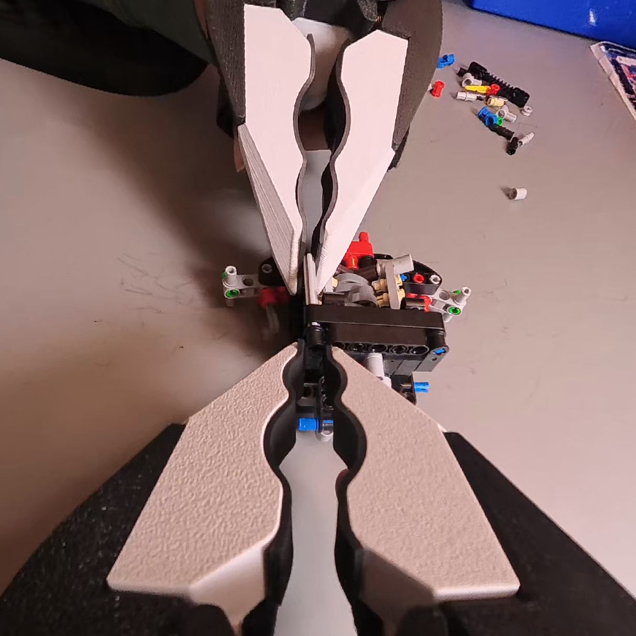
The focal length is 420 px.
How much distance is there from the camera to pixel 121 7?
0.282 meters

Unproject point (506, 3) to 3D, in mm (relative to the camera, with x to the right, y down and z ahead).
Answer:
(178, -285, 456)

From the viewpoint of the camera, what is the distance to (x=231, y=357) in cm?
19.5

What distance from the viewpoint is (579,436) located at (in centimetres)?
20.4

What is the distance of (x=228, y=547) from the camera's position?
6.3 cm

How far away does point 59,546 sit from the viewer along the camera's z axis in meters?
0.063

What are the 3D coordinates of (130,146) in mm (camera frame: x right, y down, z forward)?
(-108, -93, 264)

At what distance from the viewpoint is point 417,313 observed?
6.47 inches

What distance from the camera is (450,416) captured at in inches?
7.77

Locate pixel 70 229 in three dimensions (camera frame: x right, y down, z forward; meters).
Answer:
(-0.123, -0.040, 0.221)

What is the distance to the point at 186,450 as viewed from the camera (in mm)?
85

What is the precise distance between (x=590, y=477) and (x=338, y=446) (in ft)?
0.512

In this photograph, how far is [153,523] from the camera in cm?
6.8
